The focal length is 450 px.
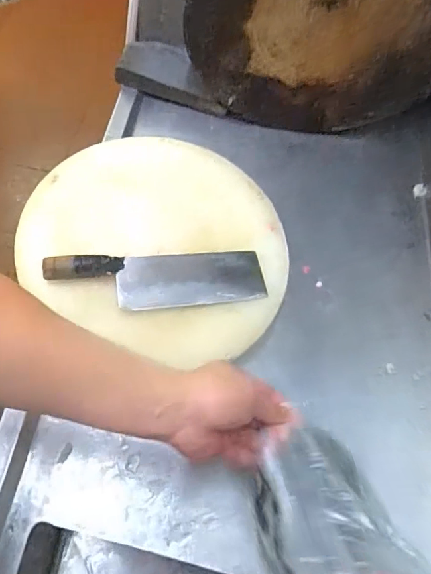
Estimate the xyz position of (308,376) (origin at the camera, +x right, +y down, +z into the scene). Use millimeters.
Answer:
(118, 113, 657)

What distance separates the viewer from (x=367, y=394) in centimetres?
66.2

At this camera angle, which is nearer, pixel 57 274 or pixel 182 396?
pixel 182 396

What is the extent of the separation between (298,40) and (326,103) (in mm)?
129

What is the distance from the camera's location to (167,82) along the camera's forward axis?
0.80m

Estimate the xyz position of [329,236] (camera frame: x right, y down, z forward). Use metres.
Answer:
(0.172, -0.086, 0.747)

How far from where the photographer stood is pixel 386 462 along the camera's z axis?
0.63m

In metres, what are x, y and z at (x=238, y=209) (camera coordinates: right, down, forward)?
(0.031, -0.122, 0.696)

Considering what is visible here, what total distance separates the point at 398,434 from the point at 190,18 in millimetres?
642

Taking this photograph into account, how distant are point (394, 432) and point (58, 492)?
426 millimetres

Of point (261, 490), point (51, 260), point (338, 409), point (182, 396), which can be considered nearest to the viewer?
point (182, 396)

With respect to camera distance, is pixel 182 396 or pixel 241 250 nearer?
pixel 182 396

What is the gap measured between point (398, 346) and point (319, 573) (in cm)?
38.3

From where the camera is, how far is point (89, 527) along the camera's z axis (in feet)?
1.80

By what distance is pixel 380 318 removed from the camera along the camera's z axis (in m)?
0.70

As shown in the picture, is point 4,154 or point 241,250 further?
point 4,154

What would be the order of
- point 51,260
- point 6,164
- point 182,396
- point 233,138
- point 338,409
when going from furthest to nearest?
point 6,164, point 233,138, point 338,409, point 51,260, point 182,396

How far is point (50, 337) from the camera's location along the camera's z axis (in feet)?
1.18

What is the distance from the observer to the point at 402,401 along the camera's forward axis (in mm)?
662

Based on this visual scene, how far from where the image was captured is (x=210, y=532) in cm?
55.6

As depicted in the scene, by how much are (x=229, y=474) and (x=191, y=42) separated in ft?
2.04

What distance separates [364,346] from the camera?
0.69m

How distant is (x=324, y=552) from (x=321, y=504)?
0.105ft
